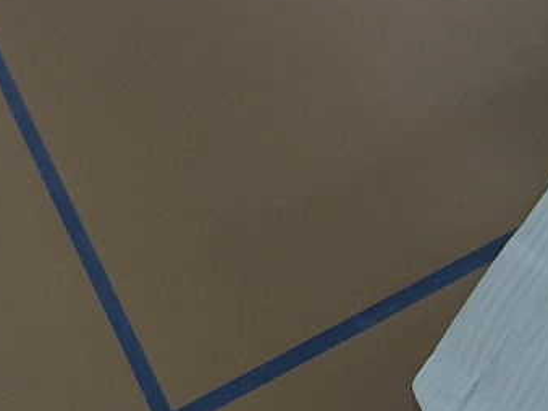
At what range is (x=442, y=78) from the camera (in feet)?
1.53

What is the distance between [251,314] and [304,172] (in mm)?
91

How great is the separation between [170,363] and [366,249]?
12.6 centimetres

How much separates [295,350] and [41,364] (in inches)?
5.52

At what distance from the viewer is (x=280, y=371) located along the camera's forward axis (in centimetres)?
40.2

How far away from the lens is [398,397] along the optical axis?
39.5 cm

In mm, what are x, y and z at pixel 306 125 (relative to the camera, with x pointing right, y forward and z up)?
(19, 458, 48)

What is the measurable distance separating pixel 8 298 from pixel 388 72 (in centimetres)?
26.5

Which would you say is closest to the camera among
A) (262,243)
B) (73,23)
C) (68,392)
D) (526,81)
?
(68,392)

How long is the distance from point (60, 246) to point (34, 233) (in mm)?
19

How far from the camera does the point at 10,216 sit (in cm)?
44.3

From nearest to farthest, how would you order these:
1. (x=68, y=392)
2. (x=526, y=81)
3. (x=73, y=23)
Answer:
(x=68, y=392) < (x=526, y=81) < (x=73, y=23)

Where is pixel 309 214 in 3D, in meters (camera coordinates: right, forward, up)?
(0.020, 0.436, -0.005)

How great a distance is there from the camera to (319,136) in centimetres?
45.5

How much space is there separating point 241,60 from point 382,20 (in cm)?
9.3

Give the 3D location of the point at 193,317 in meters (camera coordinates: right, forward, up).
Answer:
(-0.045, 0.415, -0.063)

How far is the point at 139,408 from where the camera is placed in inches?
15.62

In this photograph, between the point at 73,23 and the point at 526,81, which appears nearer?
the point at 526,81

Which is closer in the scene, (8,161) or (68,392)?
(68,392)

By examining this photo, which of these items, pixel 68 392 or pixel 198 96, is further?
pixel 198 96

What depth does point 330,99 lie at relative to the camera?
46.4cm

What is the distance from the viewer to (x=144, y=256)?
43.0 centimetres

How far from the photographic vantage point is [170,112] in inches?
18.33
